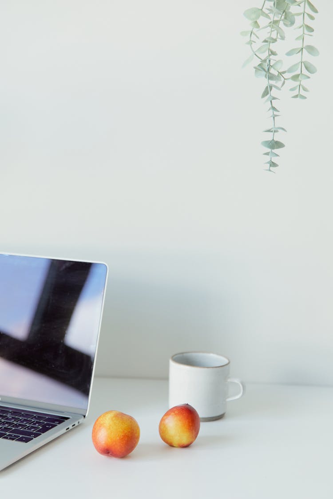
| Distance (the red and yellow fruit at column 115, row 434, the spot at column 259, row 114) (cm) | 56 |
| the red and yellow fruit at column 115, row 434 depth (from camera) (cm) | 97 |
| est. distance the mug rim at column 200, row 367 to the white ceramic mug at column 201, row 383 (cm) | 3 |
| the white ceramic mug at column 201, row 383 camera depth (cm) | 110 |
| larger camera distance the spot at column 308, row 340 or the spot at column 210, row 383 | spot at column 308, row 340 |
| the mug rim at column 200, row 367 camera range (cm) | 111 |
